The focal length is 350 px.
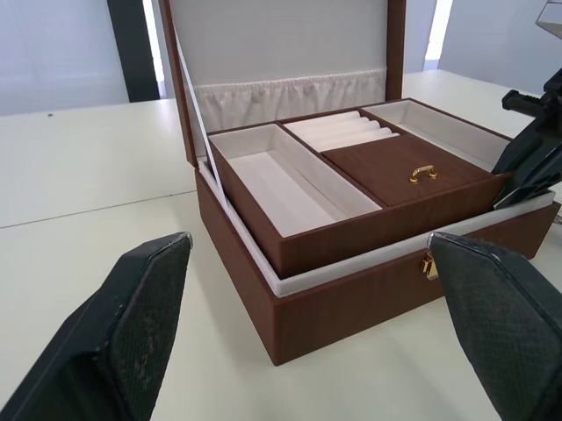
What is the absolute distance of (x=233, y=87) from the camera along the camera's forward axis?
0.304 metres

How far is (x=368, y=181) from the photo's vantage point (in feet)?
0.732

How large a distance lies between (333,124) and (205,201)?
134 mm

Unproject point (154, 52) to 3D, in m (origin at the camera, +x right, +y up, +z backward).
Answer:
(-0.282, 0.350, -0.767)

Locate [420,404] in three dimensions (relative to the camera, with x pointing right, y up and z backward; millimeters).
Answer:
(70, -100, -174)

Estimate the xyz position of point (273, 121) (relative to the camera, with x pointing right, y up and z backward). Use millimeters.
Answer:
(-7, 80, -318)

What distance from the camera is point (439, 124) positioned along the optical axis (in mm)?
314

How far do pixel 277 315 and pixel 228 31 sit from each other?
0.777 ft

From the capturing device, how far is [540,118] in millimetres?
212

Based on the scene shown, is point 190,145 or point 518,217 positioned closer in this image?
point 518,217

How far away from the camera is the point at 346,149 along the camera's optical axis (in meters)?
0.261

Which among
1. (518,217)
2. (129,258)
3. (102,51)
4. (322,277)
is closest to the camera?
(129,258)

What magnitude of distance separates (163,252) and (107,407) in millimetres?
32

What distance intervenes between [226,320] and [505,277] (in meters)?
0.182

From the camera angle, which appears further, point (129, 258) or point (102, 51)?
point (102, 51)

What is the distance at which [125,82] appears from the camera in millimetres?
780

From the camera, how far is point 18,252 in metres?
0.285

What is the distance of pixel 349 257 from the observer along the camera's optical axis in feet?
0.613

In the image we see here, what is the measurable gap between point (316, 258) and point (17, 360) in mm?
185

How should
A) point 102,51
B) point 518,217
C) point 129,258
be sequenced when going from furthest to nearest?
1. point 102,51
2. point 518,217
3. point 129,258

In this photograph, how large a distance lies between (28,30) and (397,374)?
859 millimetres

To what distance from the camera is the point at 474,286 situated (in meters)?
0.079

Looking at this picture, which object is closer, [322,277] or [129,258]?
[129,258]
